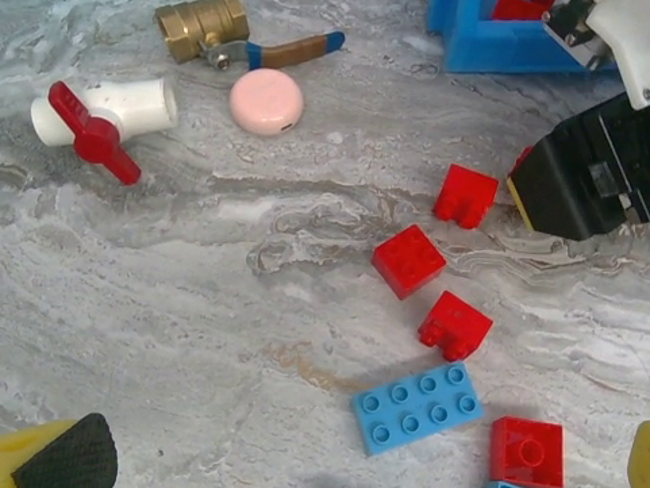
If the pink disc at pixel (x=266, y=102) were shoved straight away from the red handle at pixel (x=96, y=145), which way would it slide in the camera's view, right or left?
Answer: right
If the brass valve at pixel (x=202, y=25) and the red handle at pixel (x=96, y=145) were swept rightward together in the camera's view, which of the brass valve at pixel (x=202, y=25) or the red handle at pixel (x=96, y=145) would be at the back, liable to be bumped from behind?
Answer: the red handle
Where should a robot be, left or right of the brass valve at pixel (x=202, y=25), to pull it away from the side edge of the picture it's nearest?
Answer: right
